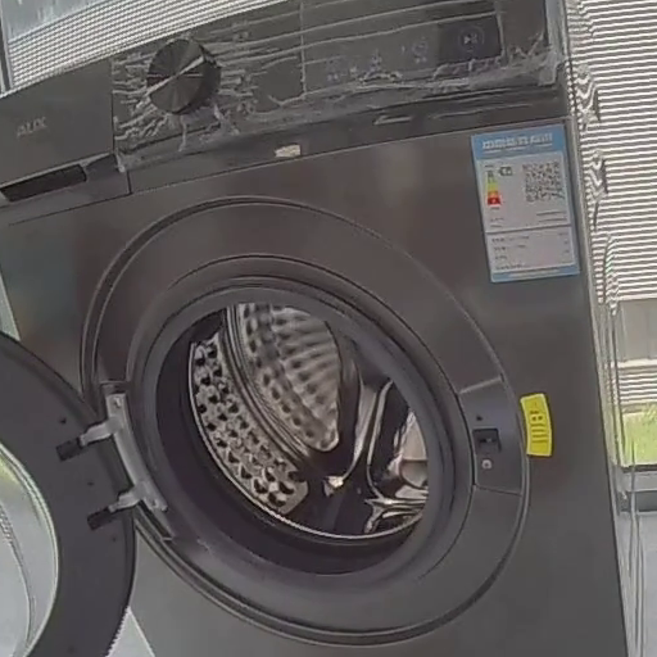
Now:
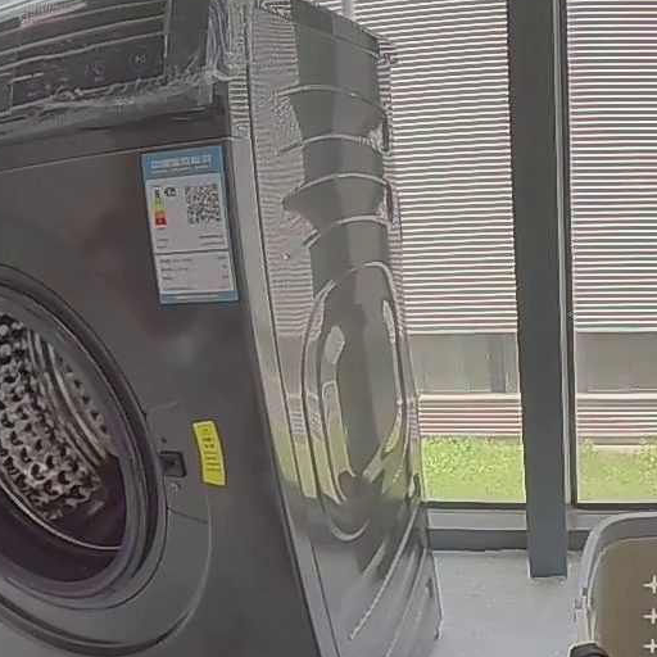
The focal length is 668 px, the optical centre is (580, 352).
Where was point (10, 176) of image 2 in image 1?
[300, 164]
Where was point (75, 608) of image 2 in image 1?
[344, 601]
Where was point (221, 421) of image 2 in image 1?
[554, 393]
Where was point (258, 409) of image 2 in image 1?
[594, 378]
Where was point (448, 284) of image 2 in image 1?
[618, 254]
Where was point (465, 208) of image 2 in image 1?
[630, 179]
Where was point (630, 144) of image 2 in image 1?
out of view
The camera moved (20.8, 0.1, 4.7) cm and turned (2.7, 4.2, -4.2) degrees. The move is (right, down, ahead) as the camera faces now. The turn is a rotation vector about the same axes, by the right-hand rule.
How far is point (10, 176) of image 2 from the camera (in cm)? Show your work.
In image 1: (300, 164)
Lens distortion: too large to triangulate
Depth ~ 41.1 cm
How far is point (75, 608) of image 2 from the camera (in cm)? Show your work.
In image 1: (344, 601)
Lens distortion: too large to triangulate
Depth ~ 54.1 cm
